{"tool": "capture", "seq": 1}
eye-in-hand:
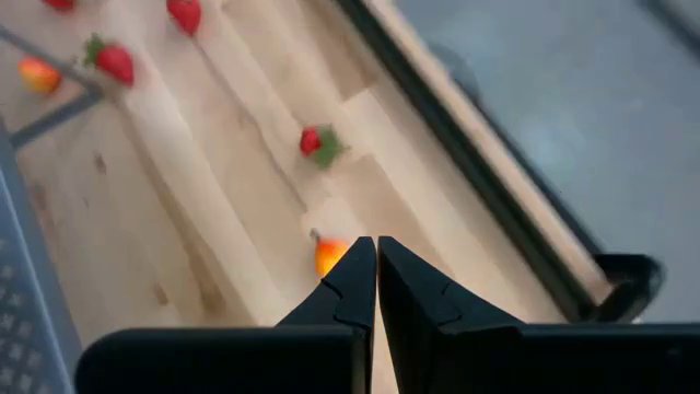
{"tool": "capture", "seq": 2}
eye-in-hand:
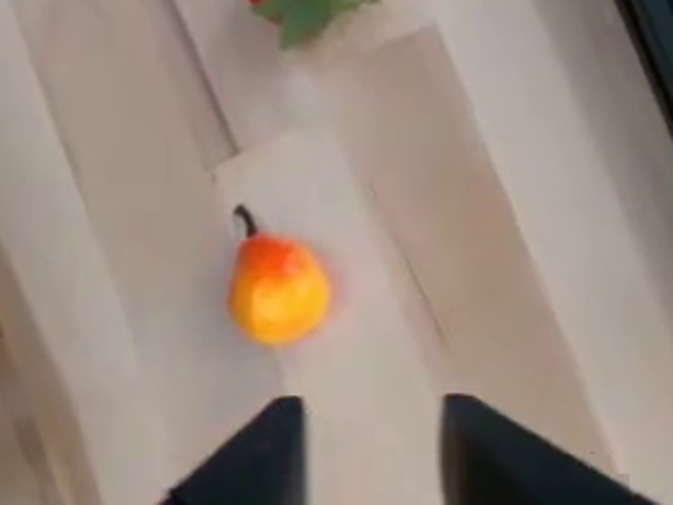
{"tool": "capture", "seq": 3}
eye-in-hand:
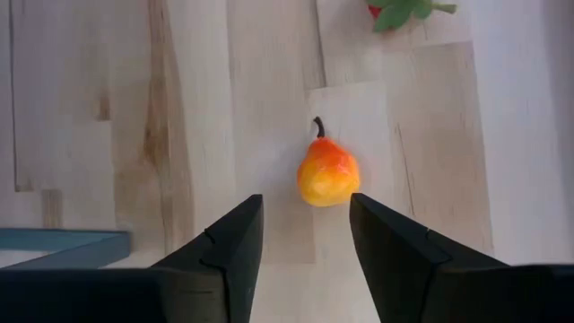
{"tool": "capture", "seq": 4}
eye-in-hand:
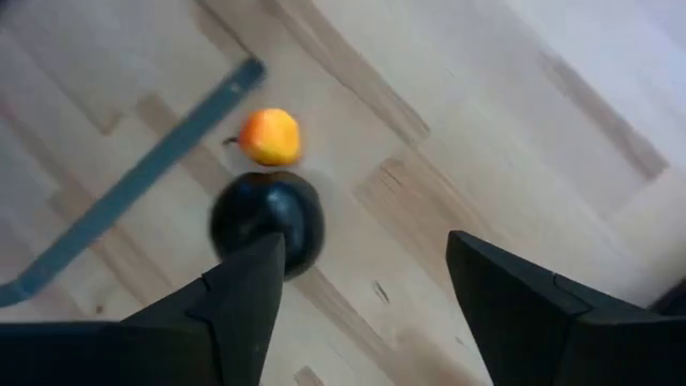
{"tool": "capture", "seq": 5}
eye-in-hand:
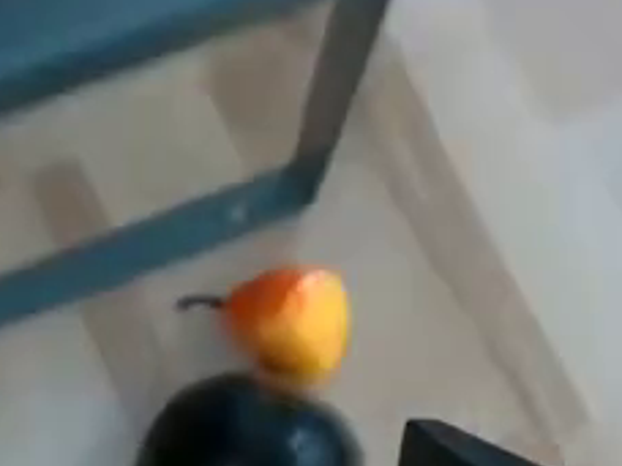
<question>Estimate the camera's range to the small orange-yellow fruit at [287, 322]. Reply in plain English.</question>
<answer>The photo places the small orange-yellow fruit at [287, 322] at a depth of 9.2 inches.</answer>
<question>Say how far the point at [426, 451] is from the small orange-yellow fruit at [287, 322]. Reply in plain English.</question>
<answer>From the point at [426, 451] to the small orange-yellow fruit at [287, 322] it is 5.2 inches.</answer>
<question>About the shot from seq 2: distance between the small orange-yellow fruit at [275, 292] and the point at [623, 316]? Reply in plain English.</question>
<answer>The distance of the small orange-yellow fruit at [275, 292] from the point at [623, 316] is about 4.3 inches.</answer>
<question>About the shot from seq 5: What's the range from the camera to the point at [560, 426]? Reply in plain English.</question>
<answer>Measured from the camera, the point at [560, 426] is 10.4 inches away.</answer>
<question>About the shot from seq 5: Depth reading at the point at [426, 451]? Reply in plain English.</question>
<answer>Judging by eye, the point at [426, 451] is 4.1 inches from the camera.</answer>
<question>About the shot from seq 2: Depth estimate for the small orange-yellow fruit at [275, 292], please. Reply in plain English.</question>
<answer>Judging by eye, the small orange-yellow fruit at [275, 292] is 9.2 inches from the camera.</answer>
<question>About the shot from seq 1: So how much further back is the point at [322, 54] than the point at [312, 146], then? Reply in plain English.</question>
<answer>The distance from the camera to the point at [322, 54] exceeds that to the point at [312, 146] by 1.8 inches.</answer>
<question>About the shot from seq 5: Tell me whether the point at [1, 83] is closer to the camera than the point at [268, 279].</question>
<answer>yes</answer>
